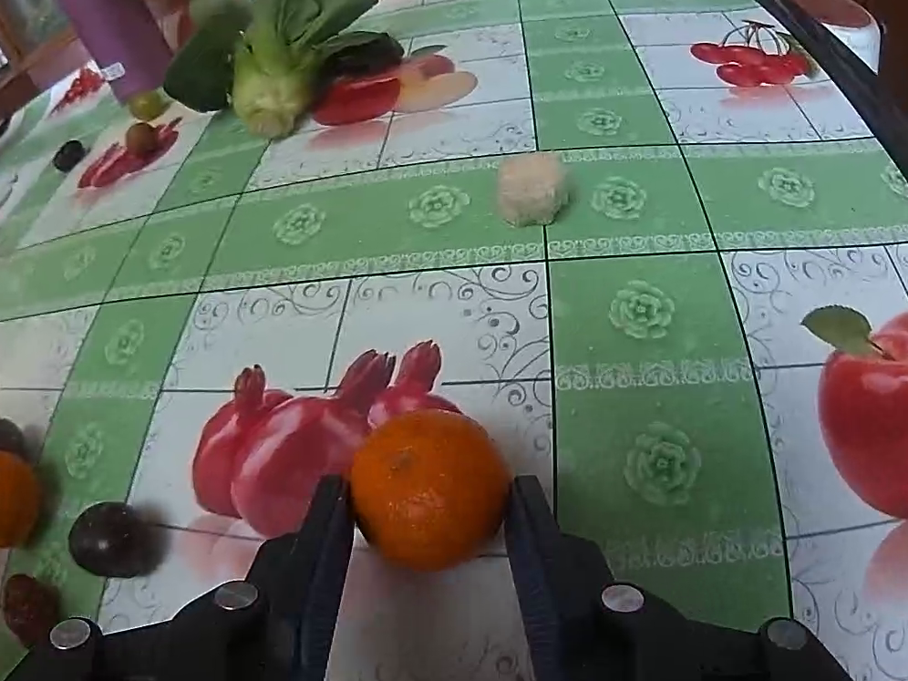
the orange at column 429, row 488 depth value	4.1 in.
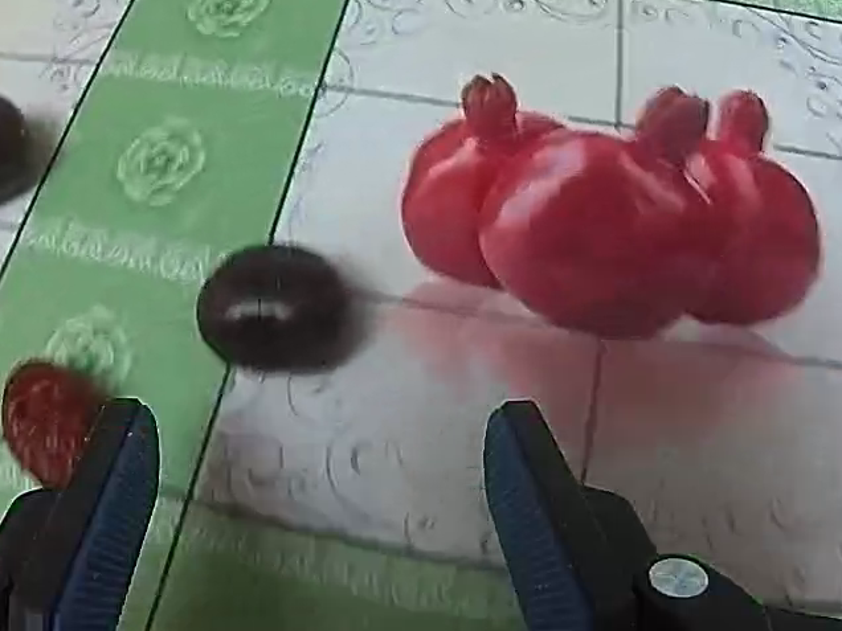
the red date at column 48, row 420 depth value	5.4 in.
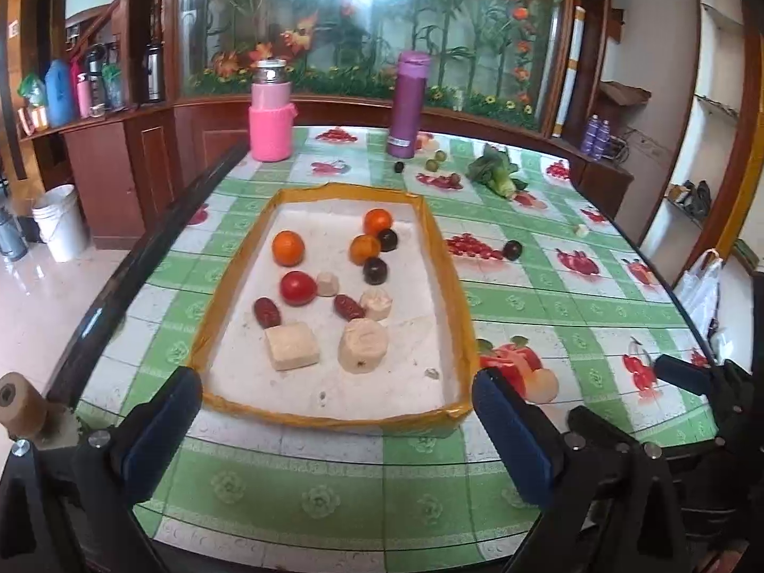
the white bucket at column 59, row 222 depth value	49.8 in.
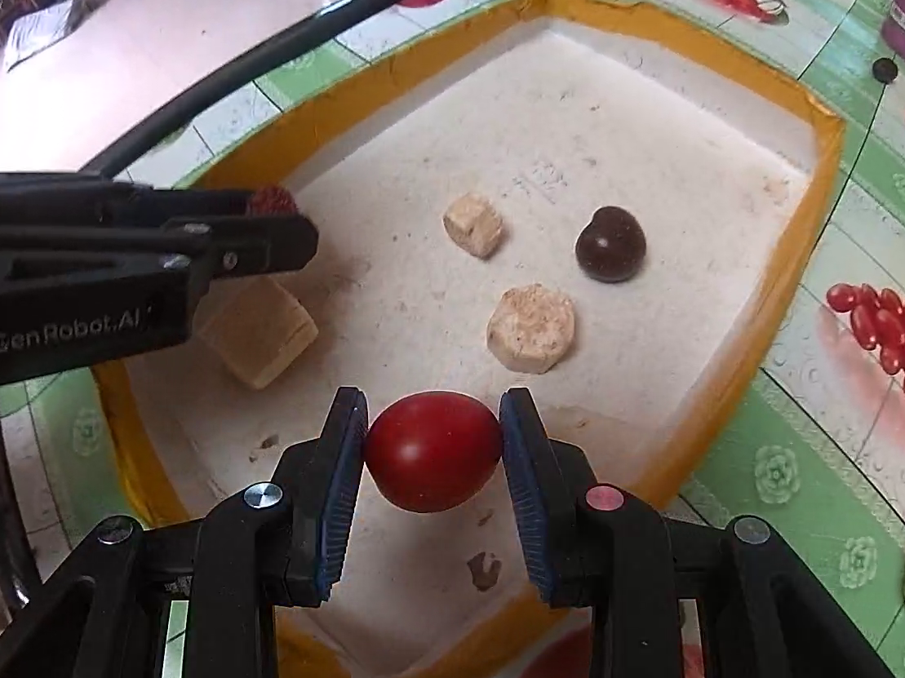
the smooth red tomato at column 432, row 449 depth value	4.1 in.
